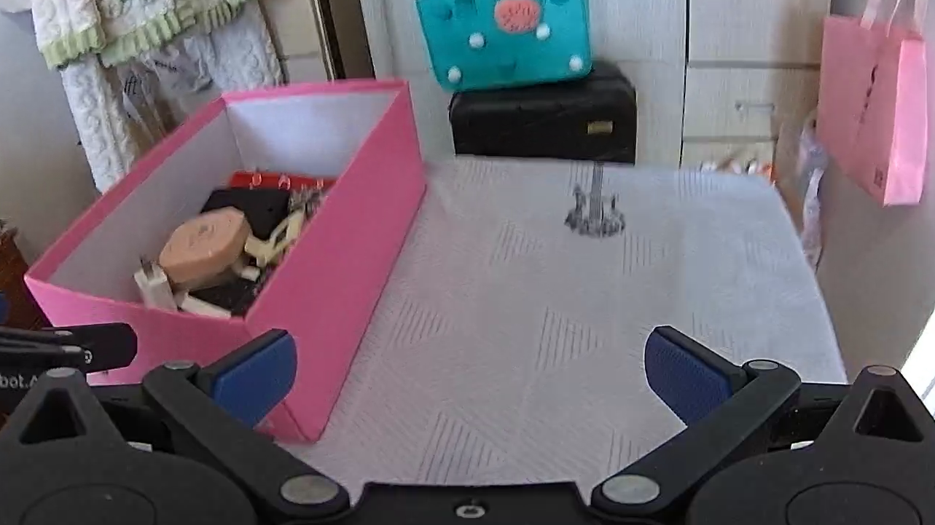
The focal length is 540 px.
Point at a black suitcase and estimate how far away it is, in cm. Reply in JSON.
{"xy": [587, 119], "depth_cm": 100.4}
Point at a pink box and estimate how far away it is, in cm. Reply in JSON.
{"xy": [376, 171], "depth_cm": 39.2}
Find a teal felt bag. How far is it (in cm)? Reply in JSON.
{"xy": [498, 23], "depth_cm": 96.0}
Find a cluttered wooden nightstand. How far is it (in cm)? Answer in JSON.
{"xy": [8, 263], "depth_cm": 88.6}
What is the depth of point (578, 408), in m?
0.302
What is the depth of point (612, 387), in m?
0.311
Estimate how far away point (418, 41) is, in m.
1.196
